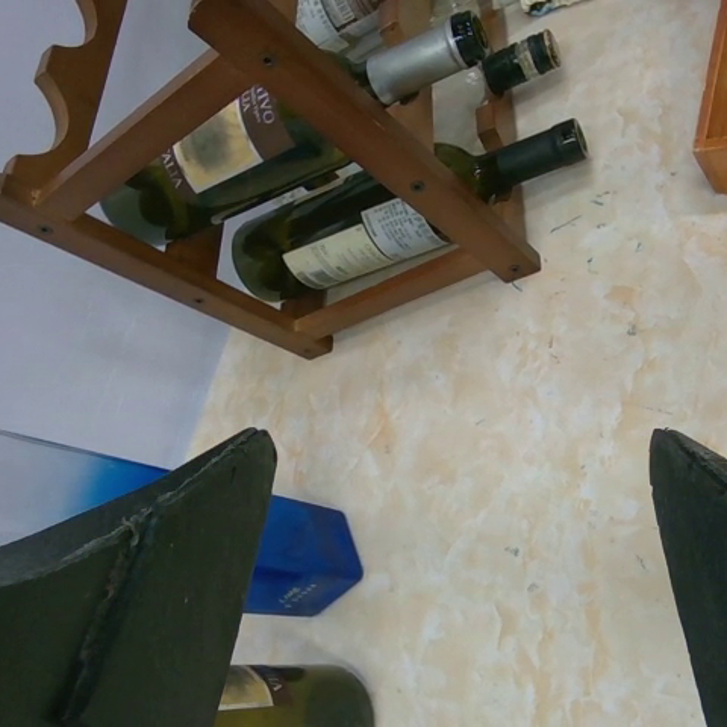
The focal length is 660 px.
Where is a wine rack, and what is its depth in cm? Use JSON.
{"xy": [40, 197], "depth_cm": 37.9}
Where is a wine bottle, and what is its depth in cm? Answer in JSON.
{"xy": [347, 230], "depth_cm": 48.8}
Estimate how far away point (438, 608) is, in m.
0.419
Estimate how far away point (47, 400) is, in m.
0.574
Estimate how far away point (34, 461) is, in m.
0.319
